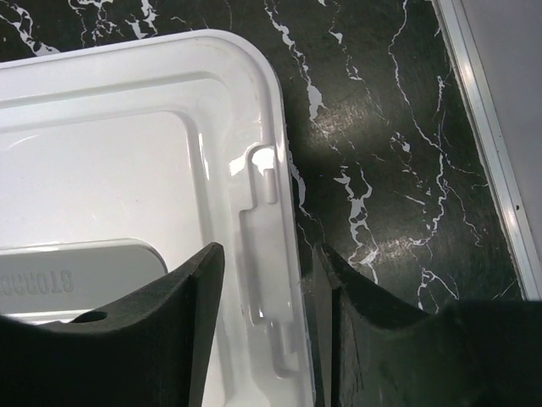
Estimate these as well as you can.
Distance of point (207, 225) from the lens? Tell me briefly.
Approximately 0.170 meters.
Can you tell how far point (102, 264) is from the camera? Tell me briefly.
Estimated at 0.180 meters.
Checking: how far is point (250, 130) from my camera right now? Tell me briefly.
That's 0.159 meters.
